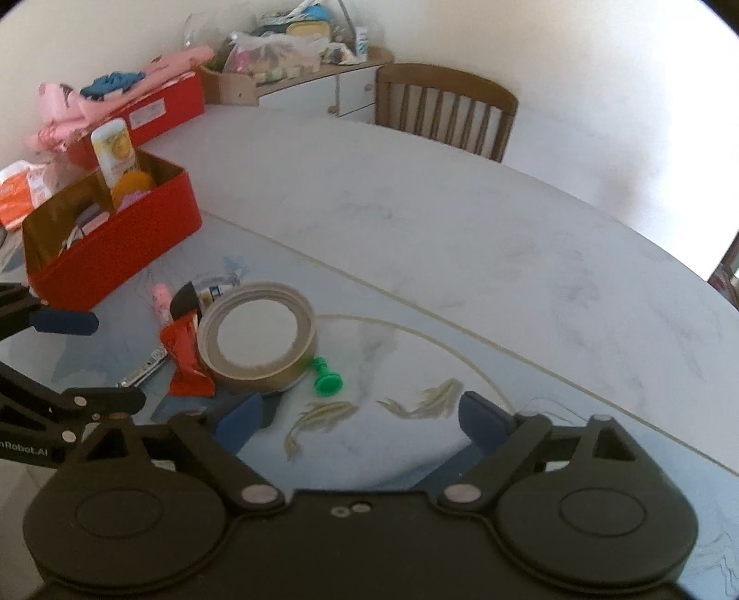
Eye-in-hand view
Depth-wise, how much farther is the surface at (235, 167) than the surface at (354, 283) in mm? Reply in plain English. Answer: Close to 133 mm.
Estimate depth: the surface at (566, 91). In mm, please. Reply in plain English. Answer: Estimated at 693 mm.
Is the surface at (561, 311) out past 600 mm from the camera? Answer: no
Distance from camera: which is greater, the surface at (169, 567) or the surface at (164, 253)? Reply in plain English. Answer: The surface at (164, 253) sits farther back.
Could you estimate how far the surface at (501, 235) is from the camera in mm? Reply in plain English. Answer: That's 310 mm.
